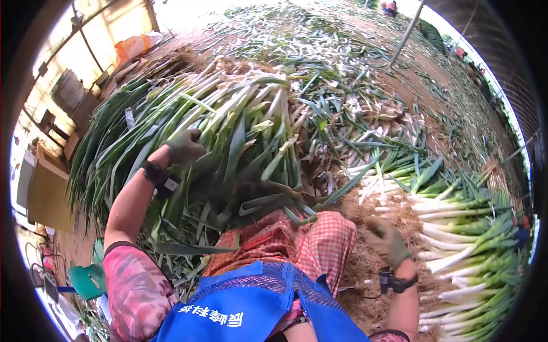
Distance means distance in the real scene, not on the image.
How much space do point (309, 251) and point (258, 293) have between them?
0.304 meters

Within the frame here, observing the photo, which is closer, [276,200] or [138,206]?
[138,206]

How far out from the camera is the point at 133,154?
0.436m

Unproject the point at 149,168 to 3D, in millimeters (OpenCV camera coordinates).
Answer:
(-251, -14, 278)

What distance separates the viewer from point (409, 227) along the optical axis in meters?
0.440

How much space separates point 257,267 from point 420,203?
623mm

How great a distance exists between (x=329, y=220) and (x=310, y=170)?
50.8 centimetres

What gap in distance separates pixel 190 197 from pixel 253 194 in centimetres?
21.0

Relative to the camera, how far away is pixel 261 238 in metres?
0.534

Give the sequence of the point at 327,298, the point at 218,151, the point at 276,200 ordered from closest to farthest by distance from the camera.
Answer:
the point at 327,298 → the point at 218,151 → the point at 276,200

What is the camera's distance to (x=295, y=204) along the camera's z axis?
686mm

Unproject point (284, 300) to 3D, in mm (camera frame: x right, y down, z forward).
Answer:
(11, 185, 212)

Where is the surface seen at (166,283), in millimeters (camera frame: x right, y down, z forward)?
(-167, 162, 186)

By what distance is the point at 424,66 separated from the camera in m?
2.020

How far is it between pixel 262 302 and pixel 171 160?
325 millimetres

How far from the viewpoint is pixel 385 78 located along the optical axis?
144.1cm

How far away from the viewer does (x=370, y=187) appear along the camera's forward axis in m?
0.825

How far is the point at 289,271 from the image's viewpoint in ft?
1.193

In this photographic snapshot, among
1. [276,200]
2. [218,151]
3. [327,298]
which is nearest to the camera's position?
[327,298]

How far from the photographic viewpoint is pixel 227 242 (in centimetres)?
53.0

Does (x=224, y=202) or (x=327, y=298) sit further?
(x=224, y=202)

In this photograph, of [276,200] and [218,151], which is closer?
[218,151]

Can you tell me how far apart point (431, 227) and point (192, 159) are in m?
0.768
